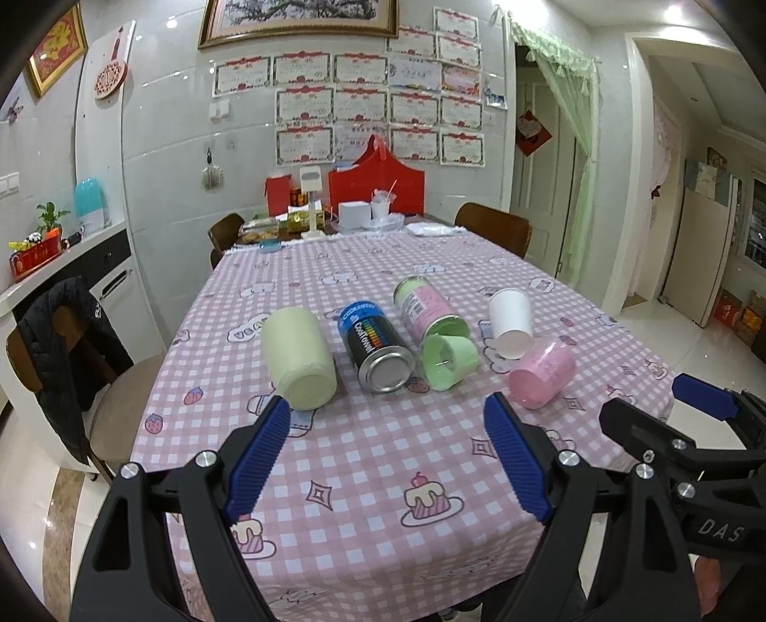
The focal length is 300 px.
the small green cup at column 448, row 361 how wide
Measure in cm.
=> Approximately 6.8 centimeters.
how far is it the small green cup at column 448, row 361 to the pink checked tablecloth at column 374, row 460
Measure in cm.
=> Approximately 13.3 centimeters.
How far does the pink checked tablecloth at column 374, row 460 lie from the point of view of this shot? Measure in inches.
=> Approximately 9.9 inches.
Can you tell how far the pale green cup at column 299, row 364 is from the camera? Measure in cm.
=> Approximately 27.4 centimeters.
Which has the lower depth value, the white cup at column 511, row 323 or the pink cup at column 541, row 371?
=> The pink cup.
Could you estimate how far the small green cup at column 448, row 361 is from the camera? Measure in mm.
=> Approximately 317 millimeters.
